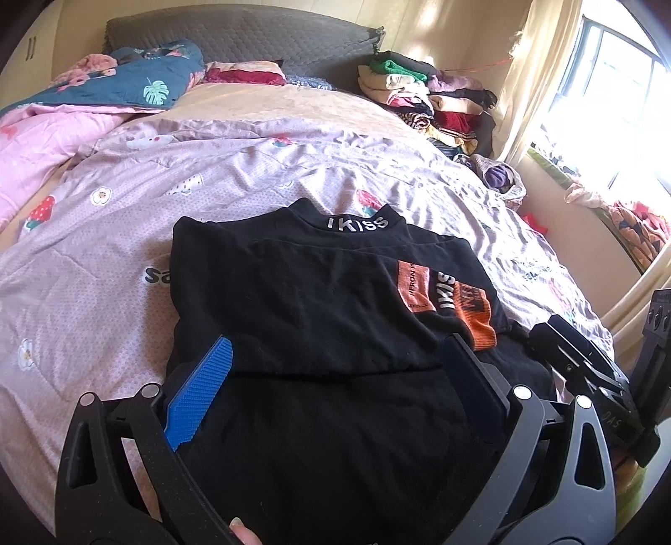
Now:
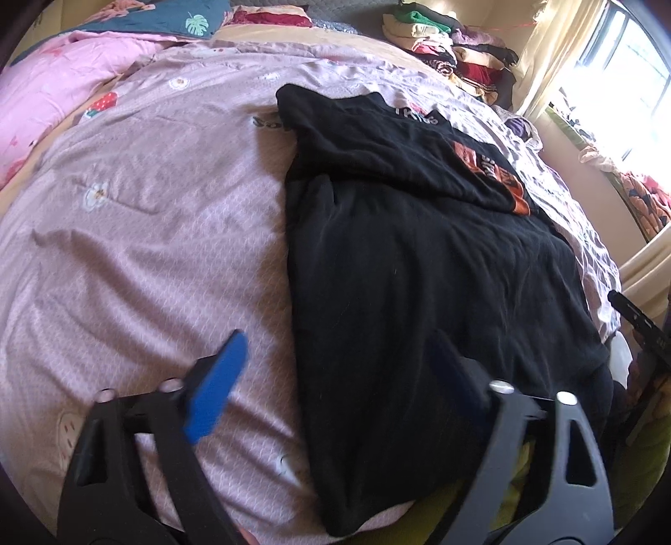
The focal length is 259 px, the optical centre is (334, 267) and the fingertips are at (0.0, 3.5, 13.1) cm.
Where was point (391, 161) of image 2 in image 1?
[284, 350]
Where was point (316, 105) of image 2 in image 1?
[214, 249]
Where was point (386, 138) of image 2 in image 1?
[289, 302]
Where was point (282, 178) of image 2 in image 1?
[162, 372]
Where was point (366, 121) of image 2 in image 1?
[272, 269]
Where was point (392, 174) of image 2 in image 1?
[280, 373]
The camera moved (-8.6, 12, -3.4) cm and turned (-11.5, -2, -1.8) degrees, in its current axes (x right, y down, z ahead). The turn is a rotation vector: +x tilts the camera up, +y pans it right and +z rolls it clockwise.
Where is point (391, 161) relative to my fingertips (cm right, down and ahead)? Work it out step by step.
In image 1: (284, 350)
Lens distortion: too large to triangulate
Depth by eye ~ 22.2 cm
Right of the camera ~ 5.3 cm
Down from the camera ~ -9.8 cm
Offset = (right, down, depth) - fingertips = (5.3, -9.8, 22.2) - (0.0, 3.5, 13.1) = (5.3, -13.3, 9.1) cm
Between the fingers? no
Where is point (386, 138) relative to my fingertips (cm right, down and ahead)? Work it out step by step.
In image 1: (289, 302)
Lens distortion: too large to triangulate
Depth by eye ~ 24.7 cm
Right of the camera ~ 5.4 cm
Down from the camera ~ -13.6 cm
Offset = (right, down, depth) - fingertips = (5.4, -13.6, 24.7) - (0.0, 3.5, 13.1) = (5.4, -17.1, 11.6) cm
Between the fingers? no
